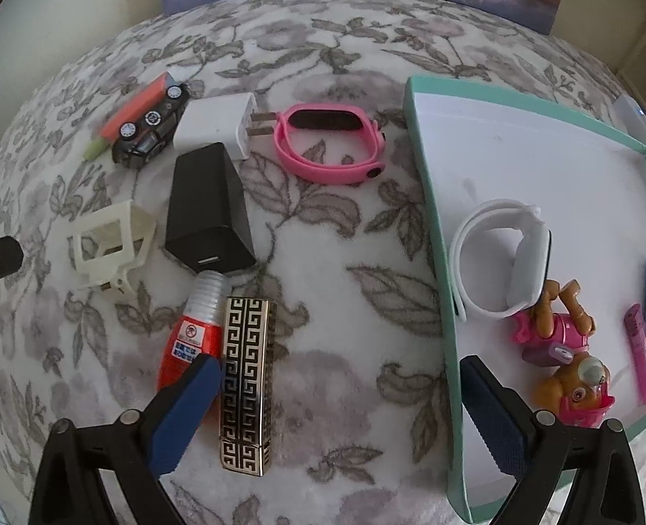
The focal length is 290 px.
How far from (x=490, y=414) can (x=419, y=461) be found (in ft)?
0.18

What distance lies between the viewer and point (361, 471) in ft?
0.34

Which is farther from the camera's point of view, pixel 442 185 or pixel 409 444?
pixel 442 185

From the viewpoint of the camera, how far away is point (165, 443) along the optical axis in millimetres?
61

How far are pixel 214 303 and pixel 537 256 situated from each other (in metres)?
0.14

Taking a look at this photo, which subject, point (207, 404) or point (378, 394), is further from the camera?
point (378, 394)

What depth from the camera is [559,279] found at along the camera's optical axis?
122 mm

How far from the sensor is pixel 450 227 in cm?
13.5

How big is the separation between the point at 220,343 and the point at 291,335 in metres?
0.03

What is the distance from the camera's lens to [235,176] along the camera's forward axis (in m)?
0.13

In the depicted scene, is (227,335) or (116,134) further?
(116,134)

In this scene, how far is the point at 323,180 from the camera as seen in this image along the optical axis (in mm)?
144

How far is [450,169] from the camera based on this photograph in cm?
14.5

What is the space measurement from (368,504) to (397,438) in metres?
0.04

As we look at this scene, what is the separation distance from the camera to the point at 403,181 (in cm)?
14.7

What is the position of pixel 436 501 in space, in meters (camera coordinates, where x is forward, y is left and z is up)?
(0.095, -0.054, -0.117)

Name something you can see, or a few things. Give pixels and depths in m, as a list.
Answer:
- teal tray (428, 186): 0.113 m
- gold-patterned lighter (246, 380): 0.107 m

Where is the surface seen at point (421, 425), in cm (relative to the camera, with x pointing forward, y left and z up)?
(11.0, -4.4, -7.4)
